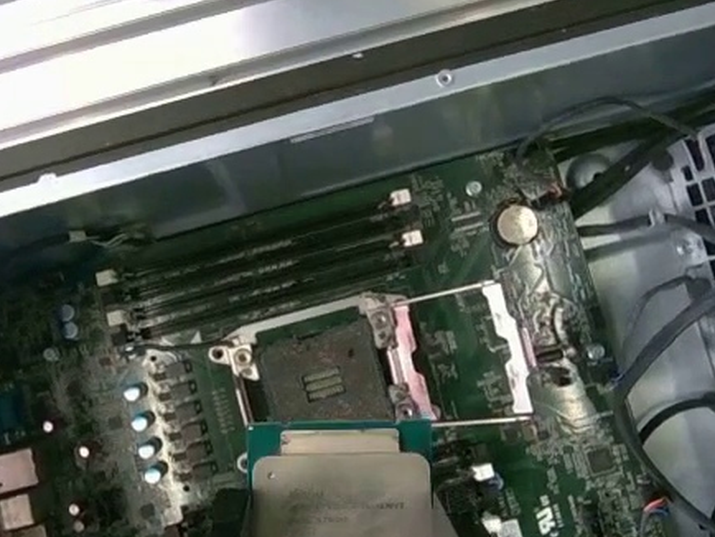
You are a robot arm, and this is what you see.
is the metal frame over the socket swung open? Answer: yes, it's open
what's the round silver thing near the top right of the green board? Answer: a coin cell battery
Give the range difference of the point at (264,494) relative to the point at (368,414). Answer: -167 mm
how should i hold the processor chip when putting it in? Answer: hold it by its edges and don't touch the contacts underneath.
